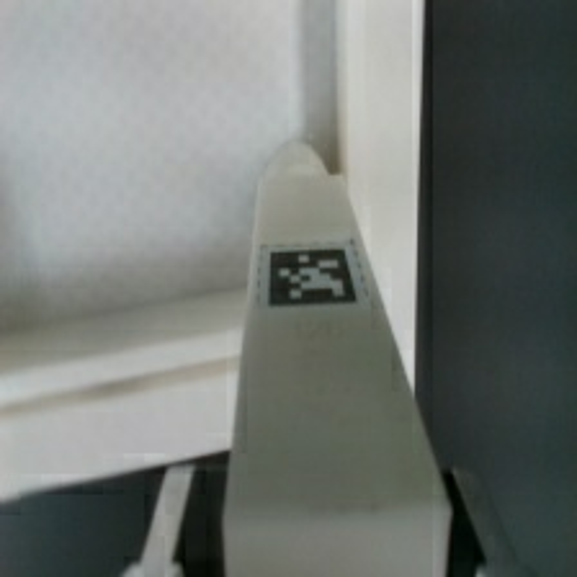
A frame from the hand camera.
By my estimate, the point at (191, 307) is 17.9 centimeters from the camera.
The point at (212, 261) is at a depth of 18.6 centimeters.
The picture puts the point at (119, 132) at a depth of 17.2 centimeters.
Along the optical axis, the point at (490, 480) is offset behind the point at (50, 441) by 5.7 centimeters.
The point at (189, 150) is at a depth of 17.6 centimeters.
